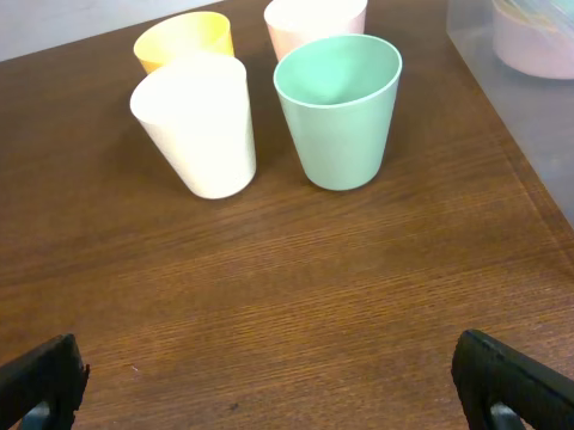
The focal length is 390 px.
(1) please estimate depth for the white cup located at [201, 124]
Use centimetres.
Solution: It's 23.3 cm away.
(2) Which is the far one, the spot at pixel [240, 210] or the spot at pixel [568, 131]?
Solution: the spot at pixel [240, 210]
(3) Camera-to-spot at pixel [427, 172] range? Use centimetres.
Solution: Approximately 28.3 cm.
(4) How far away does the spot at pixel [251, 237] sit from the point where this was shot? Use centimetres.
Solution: It's roughly 27.1 cm from the lens.
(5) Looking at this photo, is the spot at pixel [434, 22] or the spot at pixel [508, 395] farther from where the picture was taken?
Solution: Probably the spot at pixel [434, 22].
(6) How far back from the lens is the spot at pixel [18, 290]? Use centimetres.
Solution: I'd estimate 27.5 cm.
